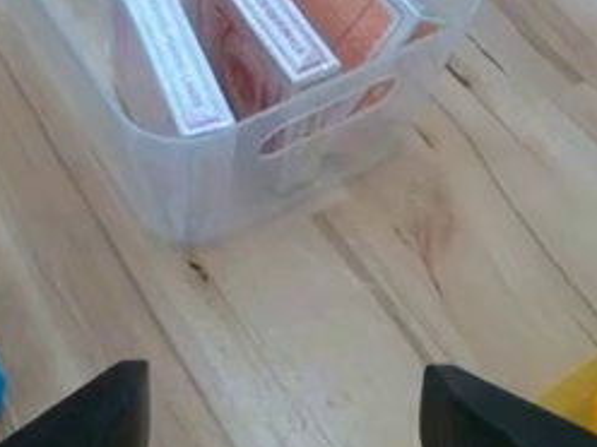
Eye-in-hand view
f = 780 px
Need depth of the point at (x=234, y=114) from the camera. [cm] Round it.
32 cm.

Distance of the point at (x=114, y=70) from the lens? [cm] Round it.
33 cm.

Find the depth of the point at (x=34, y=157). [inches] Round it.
13 in.

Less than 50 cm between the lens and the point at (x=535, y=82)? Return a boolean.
True

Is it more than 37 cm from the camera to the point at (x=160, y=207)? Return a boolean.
False

